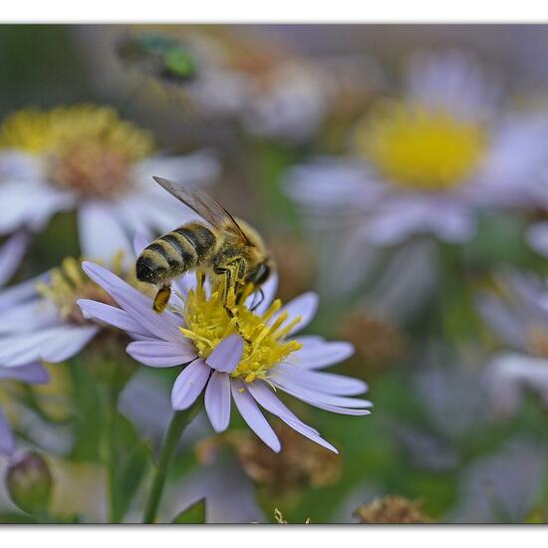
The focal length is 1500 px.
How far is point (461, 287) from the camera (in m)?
0.212
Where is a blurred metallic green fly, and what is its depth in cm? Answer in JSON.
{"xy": [158, 57], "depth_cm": 19.8}
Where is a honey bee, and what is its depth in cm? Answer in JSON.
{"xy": [204, 249], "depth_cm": 14.3}
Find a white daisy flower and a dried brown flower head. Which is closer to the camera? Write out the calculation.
White daisy flower: pixel (233, 352), depth ≈ 13.4 cm
Dried brown flower head: pixel (279, 464), depth ≈ 15.9 cm
Comparison: 13.4 < 15.9
Closer: white daisy flower
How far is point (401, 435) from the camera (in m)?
0.191
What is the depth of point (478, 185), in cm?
22.7
